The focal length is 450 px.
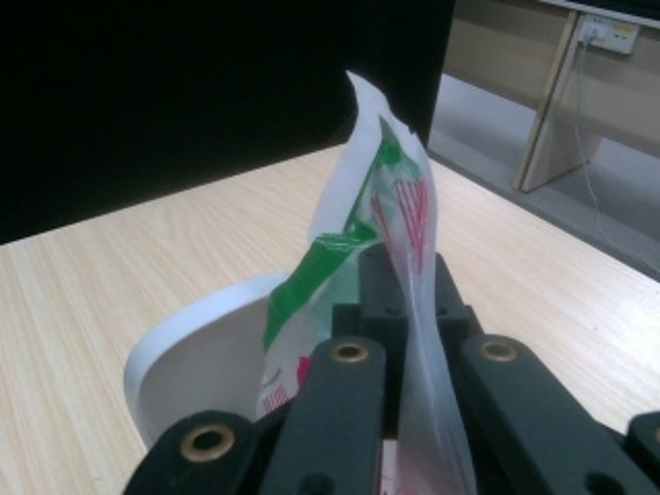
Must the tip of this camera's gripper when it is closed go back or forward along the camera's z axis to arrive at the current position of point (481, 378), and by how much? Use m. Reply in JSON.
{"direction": "back", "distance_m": 0.048}

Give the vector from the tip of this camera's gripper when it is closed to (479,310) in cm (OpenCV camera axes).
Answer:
(11.8, 4.9, 28.1)

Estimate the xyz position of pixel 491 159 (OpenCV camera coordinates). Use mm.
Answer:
(757, -409, 2052)

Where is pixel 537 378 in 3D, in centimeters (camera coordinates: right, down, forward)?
(3.0, 1.9, 6.4)

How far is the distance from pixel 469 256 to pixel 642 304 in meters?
0.166

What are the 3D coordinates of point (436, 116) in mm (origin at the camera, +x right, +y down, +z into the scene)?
(583, -717, 2424)

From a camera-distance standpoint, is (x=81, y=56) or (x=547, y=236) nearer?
(x=547, y=236)

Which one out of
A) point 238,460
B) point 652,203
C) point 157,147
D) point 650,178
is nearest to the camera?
point 238,460

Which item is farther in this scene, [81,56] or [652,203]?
[652,203]

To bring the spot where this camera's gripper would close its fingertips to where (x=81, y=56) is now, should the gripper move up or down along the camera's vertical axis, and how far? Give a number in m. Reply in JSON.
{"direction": "up", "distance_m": 0.274}

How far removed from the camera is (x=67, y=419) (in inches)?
11.95

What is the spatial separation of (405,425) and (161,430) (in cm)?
10.4

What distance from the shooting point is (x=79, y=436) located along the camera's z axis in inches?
11.59

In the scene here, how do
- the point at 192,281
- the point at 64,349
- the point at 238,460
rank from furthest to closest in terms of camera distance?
the point at 192,281
the point at 64,349
the point at 238,460

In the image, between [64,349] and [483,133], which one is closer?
[64,349]

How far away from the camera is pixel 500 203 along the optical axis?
53.8 cm

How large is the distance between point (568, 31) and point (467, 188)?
1271 millimetres

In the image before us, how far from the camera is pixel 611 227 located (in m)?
1.667

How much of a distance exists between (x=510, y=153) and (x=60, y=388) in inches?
84.42

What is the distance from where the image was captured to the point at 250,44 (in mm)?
803

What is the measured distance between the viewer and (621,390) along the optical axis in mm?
332

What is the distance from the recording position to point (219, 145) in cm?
86.0

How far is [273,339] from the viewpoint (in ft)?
0.477

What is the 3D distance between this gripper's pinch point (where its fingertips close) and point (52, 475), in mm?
276

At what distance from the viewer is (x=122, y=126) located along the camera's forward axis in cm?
72.7

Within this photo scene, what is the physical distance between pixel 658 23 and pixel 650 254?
30.47 inches

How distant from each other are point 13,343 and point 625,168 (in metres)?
2.406
